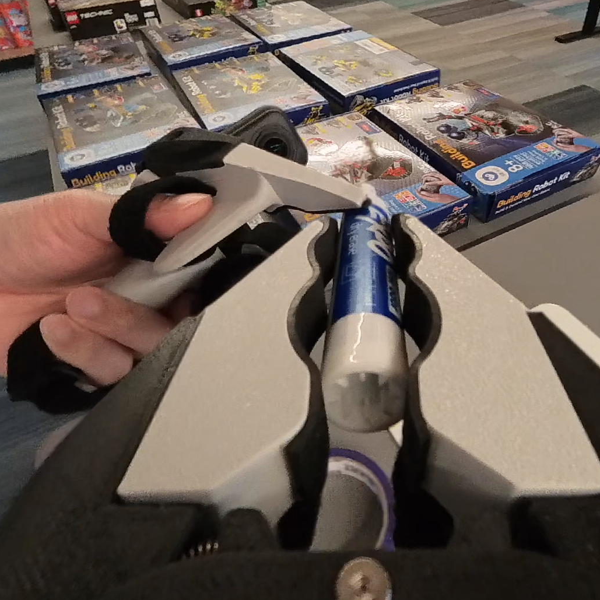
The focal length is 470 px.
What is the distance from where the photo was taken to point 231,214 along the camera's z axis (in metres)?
0.170

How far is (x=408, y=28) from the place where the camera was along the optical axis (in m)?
3.397

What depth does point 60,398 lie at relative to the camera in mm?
210

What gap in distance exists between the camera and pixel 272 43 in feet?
3.585

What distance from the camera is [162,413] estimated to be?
0.264 ft

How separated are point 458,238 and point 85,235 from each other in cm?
51.6

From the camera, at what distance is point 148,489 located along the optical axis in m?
0.070

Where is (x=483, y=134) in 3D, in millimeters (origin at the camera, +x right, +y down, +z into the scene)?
(295, -265, 693)

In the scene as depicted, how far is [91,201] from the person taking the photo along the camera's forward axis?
0.200m

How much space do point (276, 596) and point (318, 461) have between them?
0.090ft

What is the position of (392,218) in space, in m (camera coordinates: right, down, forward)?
(0.029, -0.025, 0.139)

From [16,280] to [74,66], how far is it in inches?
42.47

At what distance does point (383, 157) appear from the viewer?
0.682 metres

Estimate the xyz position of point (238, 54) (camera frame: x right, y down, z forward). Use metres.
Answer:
(-0.134, -0.577, 1.086)

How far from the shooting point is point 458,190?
1.979 ft
